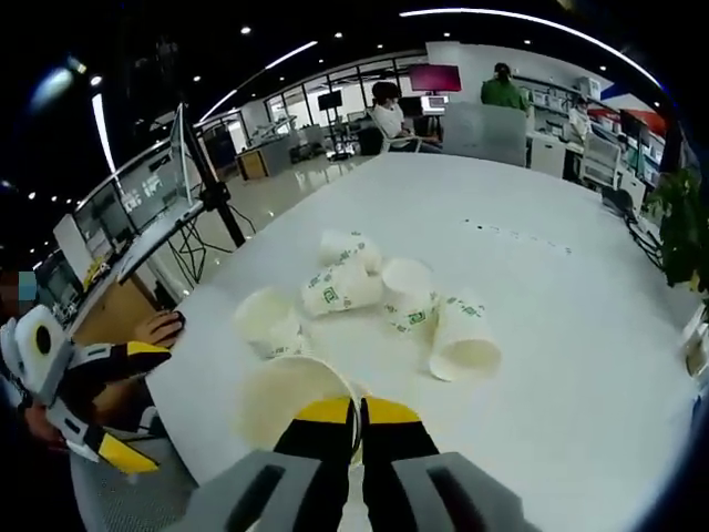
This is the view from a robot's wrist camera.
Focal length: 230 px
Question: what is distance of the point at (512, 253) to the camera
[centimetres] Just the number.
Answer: 33.7

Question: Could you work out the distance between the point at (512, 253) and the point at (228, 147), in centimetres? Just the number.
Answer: 678.5

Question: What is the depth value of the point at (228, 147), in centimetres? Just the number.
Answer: 475.9

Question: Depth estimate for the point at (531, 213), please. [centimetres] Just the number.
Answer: 42.1

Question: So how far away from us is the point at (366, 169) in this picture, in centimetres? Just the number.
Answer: 81.6

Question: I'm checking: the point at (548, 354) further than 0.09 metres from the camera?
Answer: yes

